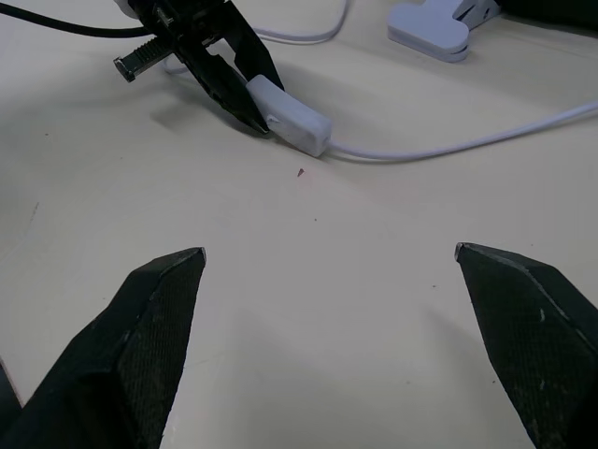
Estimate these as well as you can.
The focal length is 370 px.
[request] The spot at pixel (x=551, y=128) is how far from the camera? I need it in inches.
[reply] 8.8
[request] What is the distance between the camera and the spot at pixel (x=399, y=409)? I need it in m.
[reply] 0.129
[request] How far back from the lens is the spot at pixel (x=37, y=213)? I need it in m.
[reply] 0.217
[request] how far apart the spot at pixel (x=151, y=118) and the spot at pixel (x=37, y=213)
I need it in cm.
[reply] 9.6
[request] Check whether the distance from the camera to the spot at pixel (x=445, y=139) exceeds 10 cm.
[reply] Yes.
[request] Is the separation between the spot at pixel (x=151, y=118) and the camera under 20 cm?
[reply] No.
